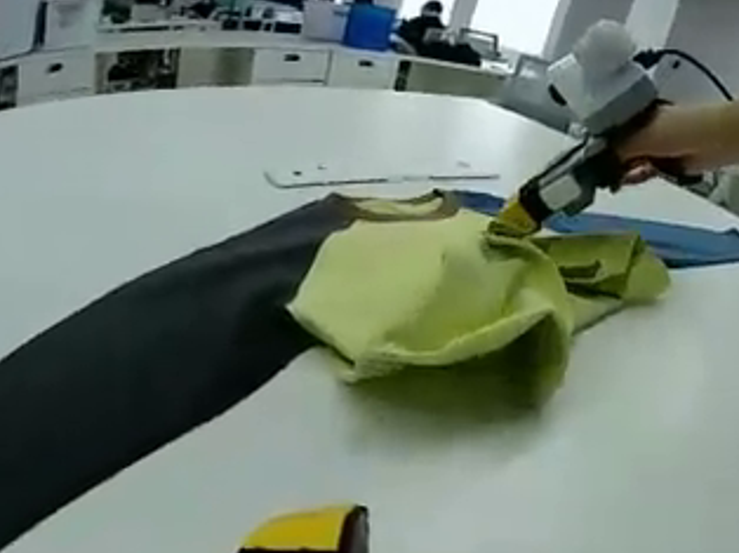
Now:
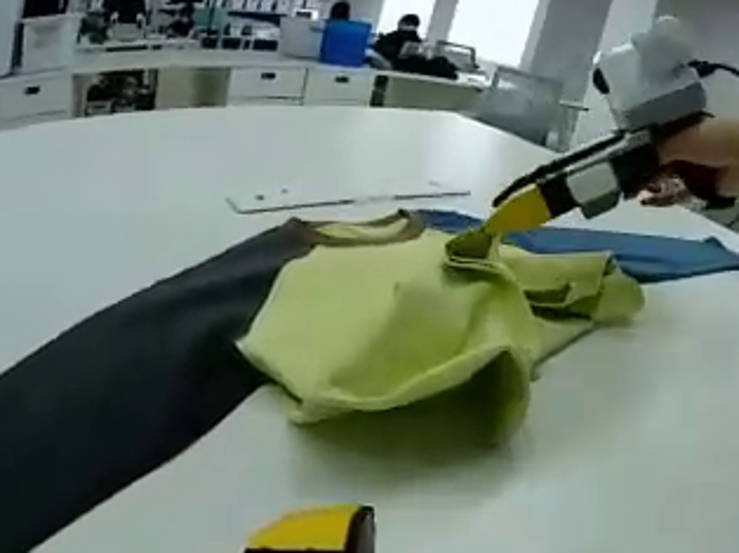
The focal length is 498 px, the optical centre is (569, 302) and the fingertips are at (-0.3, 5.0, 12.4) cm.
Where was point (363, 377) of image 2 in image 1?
[416, 334]
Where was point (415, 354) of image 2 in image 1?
[462, 316]
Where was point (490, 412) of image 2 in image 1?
[527, 376]
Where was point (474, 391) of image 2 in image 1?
[515, 355]
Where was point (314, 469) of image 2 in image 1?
[363, 425]
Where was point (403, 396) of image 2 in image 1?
[453, 353]
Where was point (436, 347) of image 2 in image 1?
[481, 311]
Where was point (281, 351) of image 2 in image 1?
[330, 314]
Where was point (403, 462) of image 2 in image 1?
[447, 419]
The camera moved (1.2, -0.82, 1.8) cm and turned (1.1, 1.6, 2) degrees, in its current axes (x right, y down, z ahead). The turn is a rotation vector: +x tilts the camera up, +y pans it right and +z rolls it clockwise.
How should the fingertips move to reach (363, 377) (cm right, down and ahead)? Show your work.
In image 1: (416, 334)
Lens distortion: too large to triangulate
Depth by eye ≈ 22.1 cm
Right of the camera ≈ -9.8 cm
Down from the camera ≈ 3.6 cm
Offset = (right, down, depth) − fingertips = (-9.8, 3.6, 22.1) − (-0.3, 5.0, 12.4) = (-9.5, -1.4, 9.7) cm
Between the fingers? no
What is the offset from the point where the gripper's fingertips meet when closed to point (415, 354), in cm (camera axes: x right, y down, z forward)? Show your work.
In image 1: (462, 316)
Lens distortion: too large to triangulate
Depth by eye ≈ 24.8 cm
Right of the camera ≈ -8.0 cm
Down from the camera ≈ 2.7 cm
Offset = (right, down, depth) − fingertips = (-8.0, 2.7, 24.8) − (-0.3, 5.0, 12.4) = (-7.7, -2.3, 12.4) cm
Between the fingers? no
